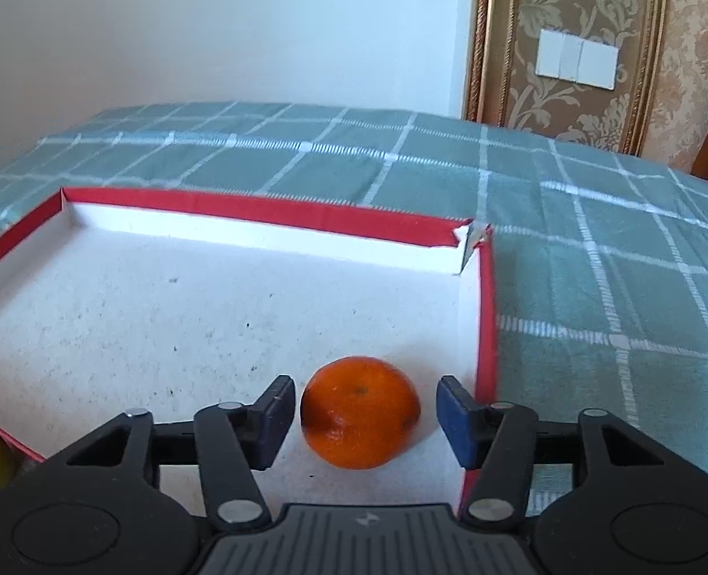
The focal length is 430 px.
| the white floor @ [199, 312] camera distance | 22.0 centimeters |
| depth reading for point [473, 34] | 60.5 centimeters |
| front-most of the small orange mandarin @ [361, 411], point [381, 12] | the small orange mandarin @ [361, 411] |
